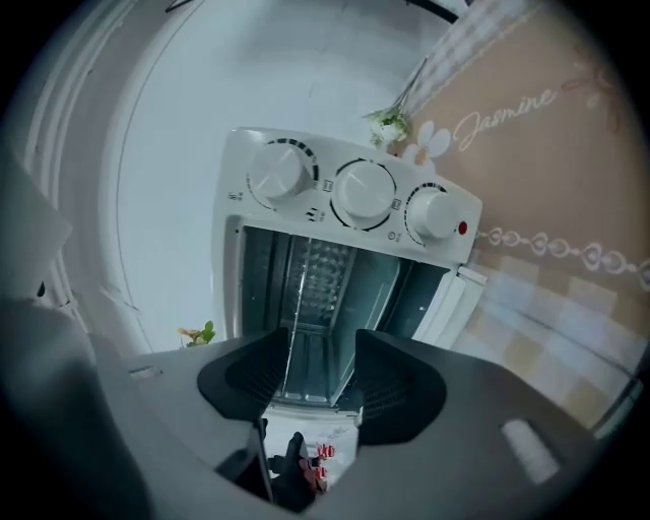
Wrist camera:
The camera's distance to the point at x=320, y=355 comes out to 13.6 inches.
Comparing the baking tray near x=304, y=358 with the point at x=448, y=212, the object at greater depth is the baking tray near x=304, y=358.
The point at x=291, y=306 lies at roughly 16.2 inches from the camera.
